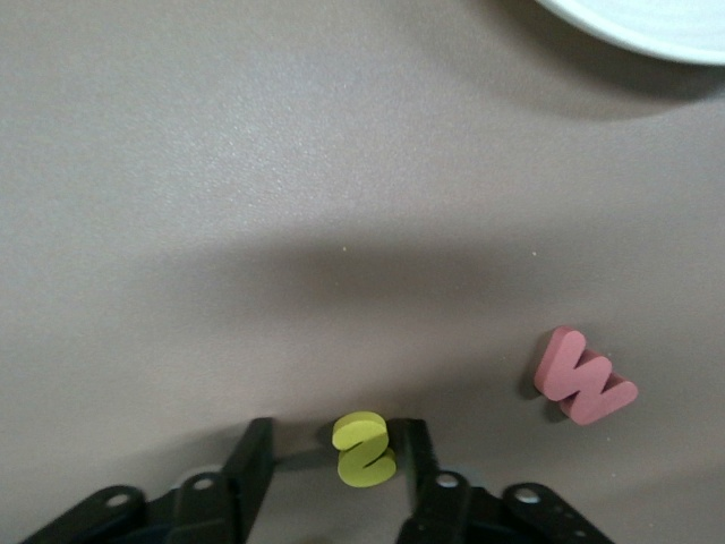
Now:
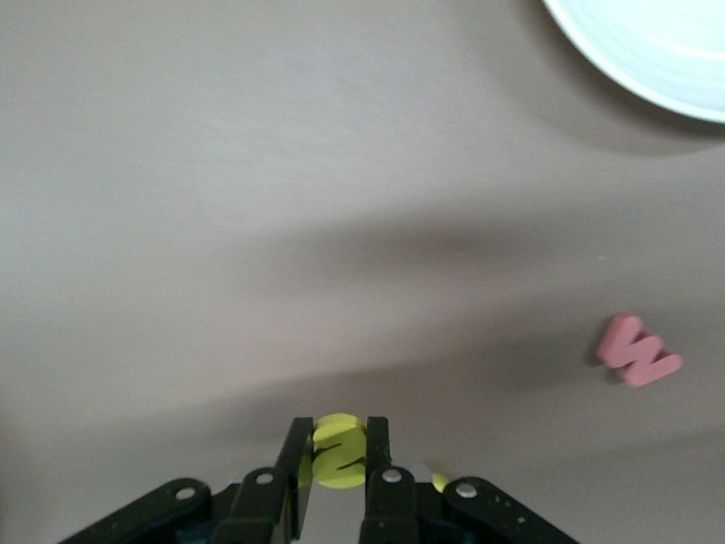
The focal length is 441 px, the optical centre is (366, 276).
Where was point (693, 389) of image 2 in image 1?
[652, 424]
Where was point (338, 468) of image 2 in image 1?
moved
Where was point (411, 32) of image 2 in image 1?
out of view
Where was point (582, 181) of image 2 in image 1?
[508, 152]
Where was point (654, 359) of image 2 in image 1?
[603, 388]
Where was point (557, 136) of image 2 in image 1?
[474, 91]
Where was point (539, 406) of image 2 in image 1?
[461, 453]
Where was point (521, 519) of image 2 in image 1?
on the gripper
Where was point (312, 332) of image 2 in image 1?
[146, 356]
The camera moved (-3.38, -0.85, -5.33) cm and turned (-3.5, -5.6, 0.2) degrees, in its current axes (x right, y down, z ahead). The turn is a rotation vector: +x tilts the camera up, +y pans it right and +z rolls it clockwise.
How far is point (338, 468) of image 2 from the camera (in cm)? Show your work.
Match in image 1: it moved, so can't triangulate
Depth by eye: about 15.0 cm
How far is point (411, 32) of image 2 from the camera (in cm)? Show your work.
Match in image 1: out of view, so can't triangulate
Depth by eye: about 17.9 cm
